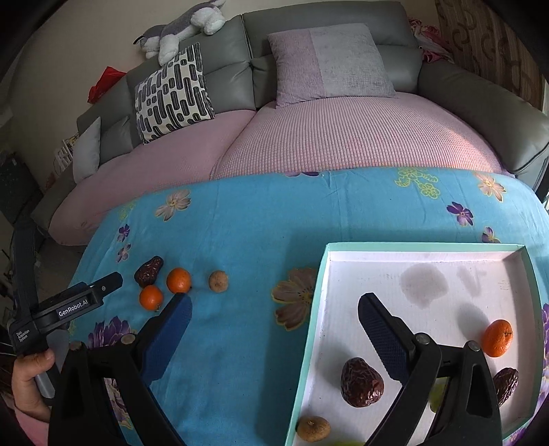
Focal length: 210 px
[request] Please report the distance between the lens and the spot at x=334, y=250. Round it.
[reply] 21 centimetres from the camera.
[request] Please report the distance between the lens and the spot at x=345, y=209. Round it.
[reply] 27 centimetres from the camera.
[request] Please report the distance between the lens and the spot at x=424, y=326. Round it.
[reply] 15 centimetres from the camera.
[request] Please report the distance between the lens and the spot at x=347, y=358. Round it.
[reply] 16 centimetres from the camera.
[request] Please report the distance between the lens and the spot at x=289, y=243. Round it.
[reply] 26 centimetres from the camera.
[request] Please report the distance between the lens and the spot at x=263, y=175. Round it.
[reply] 37 centimetres from the camera.
